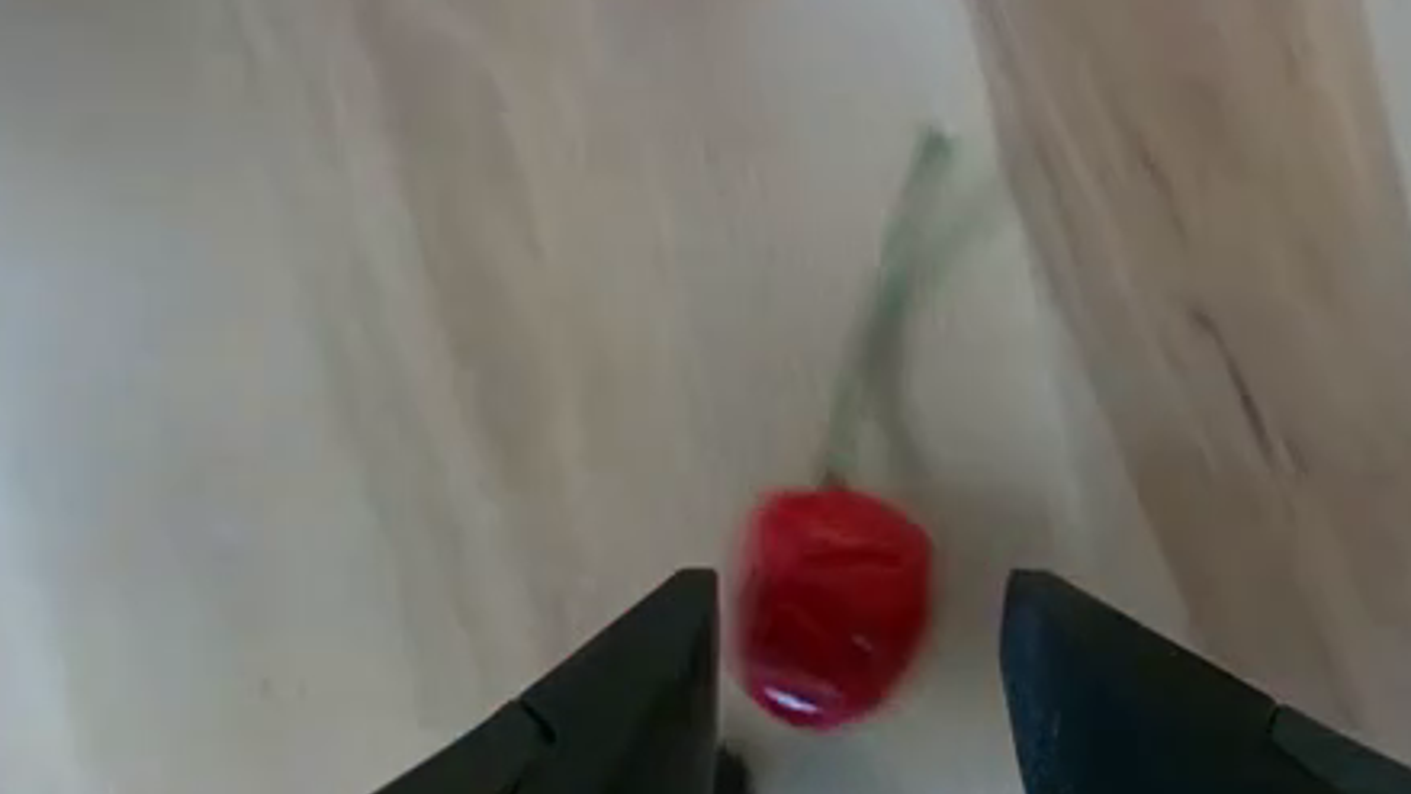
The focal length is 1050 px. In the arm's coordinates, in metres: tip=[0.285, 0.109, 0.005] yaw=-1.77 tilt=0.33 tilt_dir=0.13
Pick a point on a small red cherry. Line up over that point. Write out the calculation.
Small red cherry: pixel (830, 602)
Spot straight below the gripper: (883, 608)
Offset right in the picture: about -0.006 m
Offset up in the picture: about 0.001 m
Picture right, in the arm's axes = (cos(yaw), sin(yaw)) = (cos(-1.77), sin(-1.77)) = (-0.198, -0.980)
Picture up, in the arm's axes = (-sin(yaw), cos(yaw)) = (0.980, -0.198)
Move = offset right * picture right + offset up * picture up = -0.006 * (-0.198, -0.980) + 0.001 * (0.980, -0.198) = (0.002, 0.006) m
Target = tip + move = (0.285, 0.109) + (0.002, 0.006) = (0.287, 0.115) m
Distance to move = sqrt(0.002^2 + 0.006^2) = 0.006 m
Lined up already (within 0.02 m)? 0.006 < 0.02, so yes
